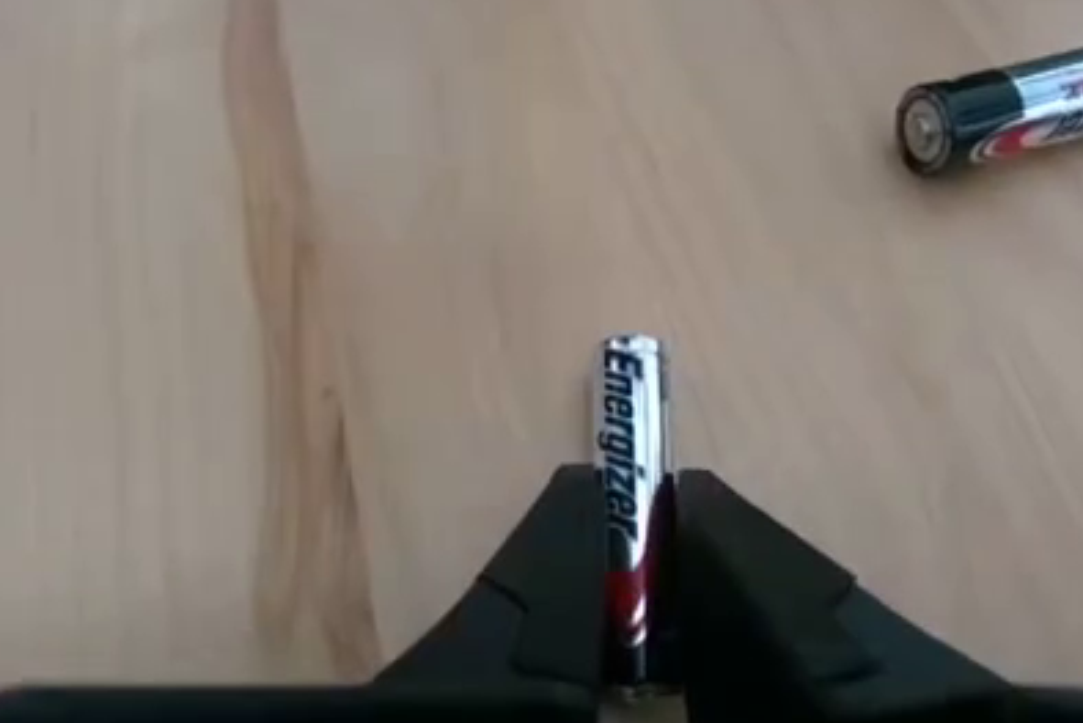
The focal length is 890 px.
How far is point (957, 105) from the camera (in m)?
0.119
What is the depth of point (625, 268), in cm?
11.4
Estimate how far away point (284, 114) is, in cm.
11.9
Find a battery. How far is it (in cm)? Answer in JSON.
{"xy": [985, 116], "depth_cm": 12.0}
